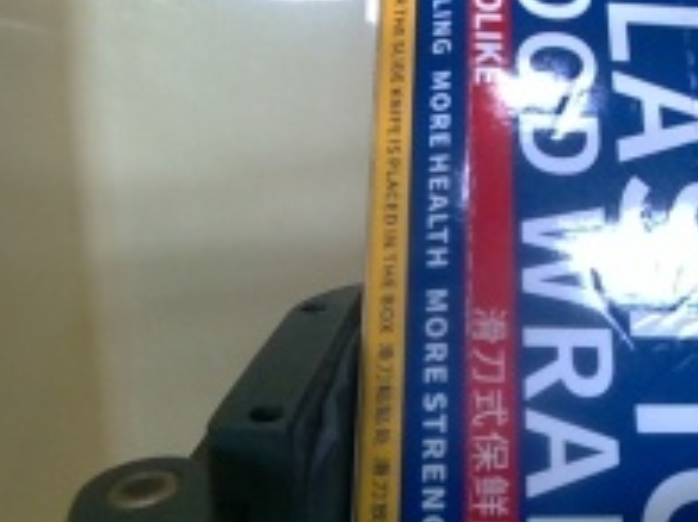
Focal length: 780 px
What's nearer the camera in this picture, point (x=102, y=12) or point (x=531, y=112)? Checking point (x=102, y=12) against point (x=531, y=112), the one with less depth is point (x=531, y=112).
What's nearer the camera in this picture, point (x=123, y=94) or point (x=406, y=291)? Checking point (x=123, y=94) against point (x=406, y=291), the one with less depth is point (x=406, y=291).
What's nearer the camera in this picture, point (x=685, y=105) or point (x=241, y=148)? Checking point (x=685, y=105) against point (x=241, y=148), the one with less depth is point (x=685, y=105).
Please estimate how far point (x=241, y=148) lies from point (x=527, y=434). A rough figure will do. The 3D distance between point (x=241, y=148) and point (x=527, y=434) comes to 154 millimetres.
